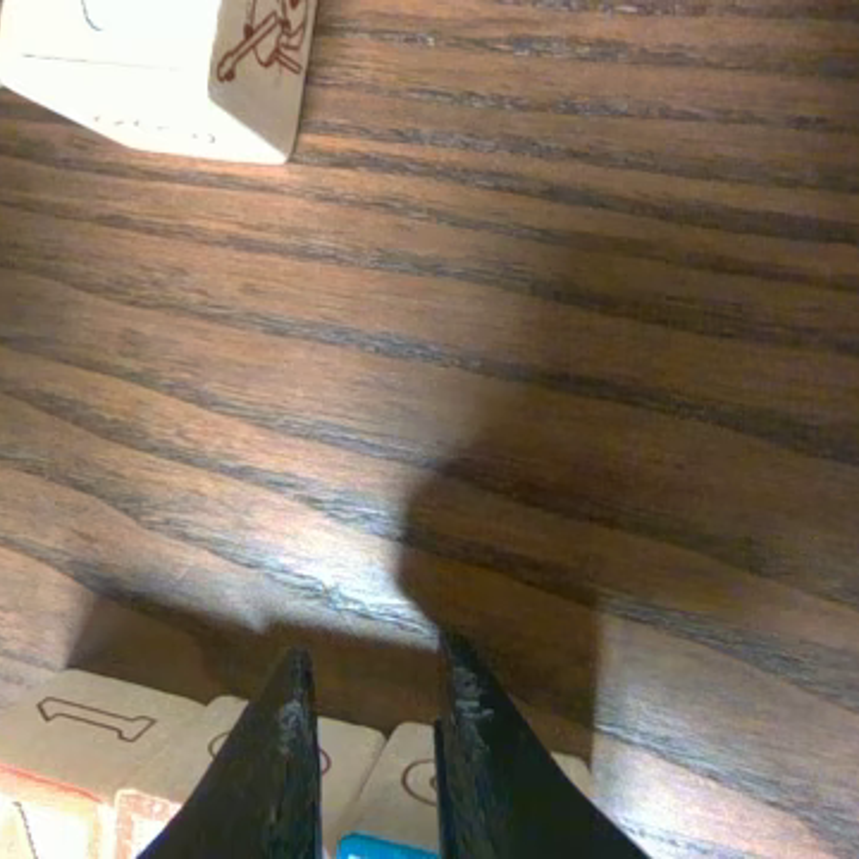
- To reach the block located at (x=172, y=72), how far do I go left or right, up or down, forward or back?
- 0.8 inches left, then 2.8 inches up, then 1.1 inches forward.
